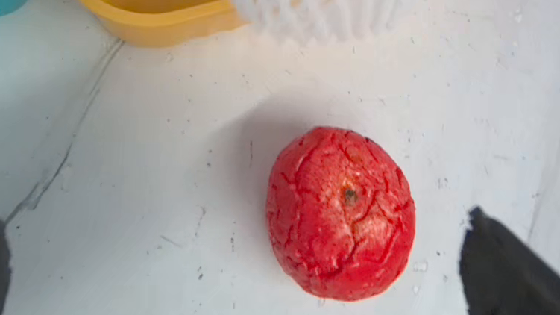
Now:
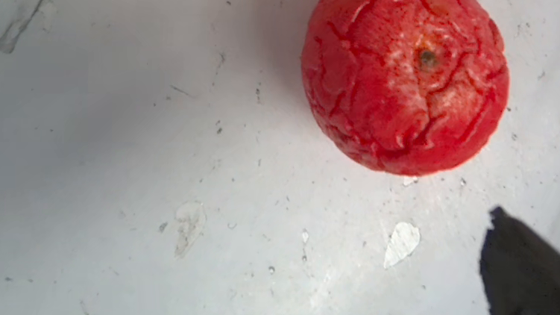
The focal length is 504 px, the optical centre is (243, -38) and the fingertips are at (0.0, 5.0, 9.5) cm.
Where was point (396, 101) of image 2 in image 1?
[329, 229]
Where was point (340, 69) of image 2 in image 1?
[289, 206]
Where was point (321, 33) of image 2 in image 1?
[276, 182]
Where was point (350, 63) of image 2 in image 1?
[295, 201]
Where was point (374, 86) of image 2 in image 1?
[313, 217]
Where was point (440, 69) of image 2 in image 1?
[359, 203]
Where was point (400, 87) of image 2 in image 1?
[330, 217]
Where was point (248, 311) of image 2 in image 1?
out of view
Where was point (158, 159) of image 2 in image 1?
[149, 303]
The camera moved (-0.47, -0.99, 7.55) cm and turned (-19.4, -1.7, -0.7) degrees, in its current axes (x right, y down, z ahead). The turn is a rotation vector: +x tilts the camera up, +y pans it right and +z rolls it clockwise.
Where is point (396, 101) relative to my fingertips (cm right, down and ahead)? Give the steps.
In image 1: (329, 229)
Lens distortion: small
With the camera's turn undone = (329, 229) rotated by (19.4, 1.7, 0.7) degrees = (333, 39)
Parallax in x = 333 - 396 = -63 px
Pixels from centre = 333 - 243 = 90 px
Depth = (focal length * move right - pixels from centre * move ahead) / parallax = (504 * (-0.47) - 90 * 7.55) / (-63) = (-236.88 - 679.5) / (-63) = -916.38 / (-63) = 14.5 cm
Right of the camera ≈ 4.4 cm
Down from the camera ≈ 3.8 cm
From the fingertips = (right, down, depth) - fingertips = (4.4, 3.8, 14.5) - (0.0, 5.0, 9.5) = (4.4, -1.2, 5.0) cm
Would closing now pinch that exact spot? no
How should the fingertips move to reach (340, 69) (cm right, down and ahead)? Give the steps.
In image 1: (289, 206)
Lens distortion: small, but non-square pixels can throw off triangulation
Estimated depth ≈ 15.5 cm
Right of the camera ≈ 3.0 cm
Down from the camera ≈ 3.1 cm
From the fingertips = (right, down, depth) - fingertips = (3.0, 3.1, 15.5) - (0.0, 5.0, 9.5) = (3.0, -1.9, 6.0) cm
Would closing now pinch that exact spot? no
